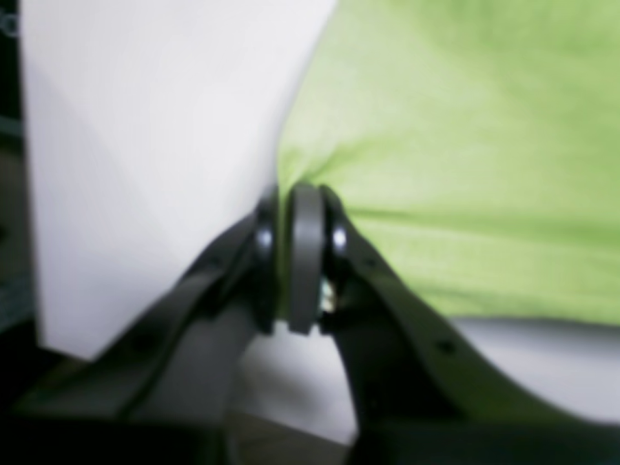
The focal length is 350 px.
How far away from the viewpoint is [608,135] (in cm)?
15.3

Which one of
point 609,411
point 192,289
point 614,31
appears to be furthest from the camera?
point 609,411

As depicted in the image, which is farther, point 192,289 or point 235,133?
point 235,133

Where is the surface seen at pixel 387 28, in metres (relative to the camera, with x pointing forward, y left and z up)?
(0.147, -0.032, 0.085)

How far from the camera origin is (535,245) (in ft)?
0.54

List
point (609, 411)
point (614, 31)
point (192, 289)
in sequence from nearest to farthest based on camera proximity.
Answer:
point (192, 289) → point (614, 31) → point (609, 411)

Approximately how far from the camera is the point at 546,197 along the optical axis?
0.528 feet

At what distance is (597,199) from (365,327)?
0.14 m

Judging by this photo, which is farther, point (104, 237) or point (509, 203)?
point (104, 237)

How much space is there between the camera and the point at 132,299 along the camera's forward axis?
23.4 centimetres

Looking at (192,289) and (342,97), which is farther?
(342,97)

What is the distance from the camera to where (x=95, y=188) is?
21.3cm

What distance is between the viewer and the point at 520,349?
0.665 ft

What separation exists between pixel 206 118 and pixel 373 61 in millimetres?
91

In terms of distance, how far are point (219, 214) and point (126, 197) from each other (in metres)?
0.06

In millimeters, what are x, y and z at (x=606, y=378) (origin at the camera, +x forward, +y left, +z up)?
(200, -164, -81)

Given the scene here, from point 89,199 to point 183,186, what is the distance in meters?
0.07

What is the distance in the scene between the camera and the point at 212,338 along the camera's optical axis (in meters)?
0.08

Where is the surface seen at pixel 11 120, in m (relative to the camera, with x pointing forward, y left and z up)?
(0.700, 0.625, 0.235)

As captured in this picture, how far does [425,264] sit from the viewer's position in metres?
0.16

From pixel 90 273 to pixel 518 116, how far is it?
0.27m

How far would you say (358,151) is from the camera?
0.511ft

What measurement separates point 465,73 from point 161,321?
154mm
